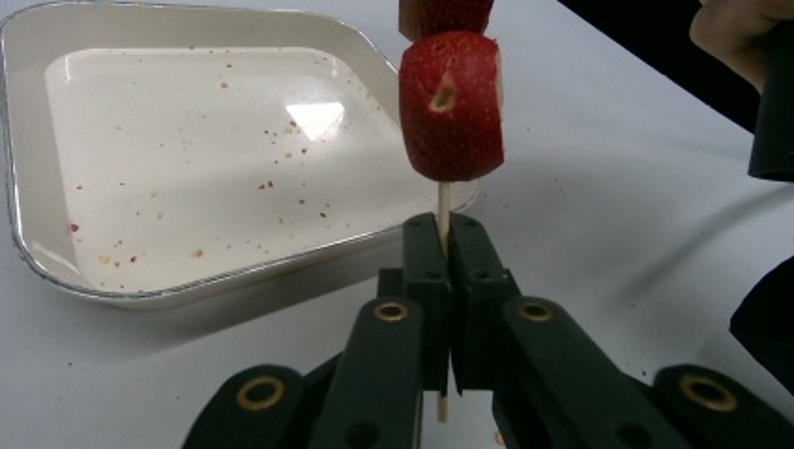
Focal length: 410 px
The horizontal direction the white tray near <210, 171> must move in the image to reach the red fruit slice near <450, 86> is right.
Pushing the red fruit slice to the white tray near <210, 171> moves it, in depth from the camera, farther
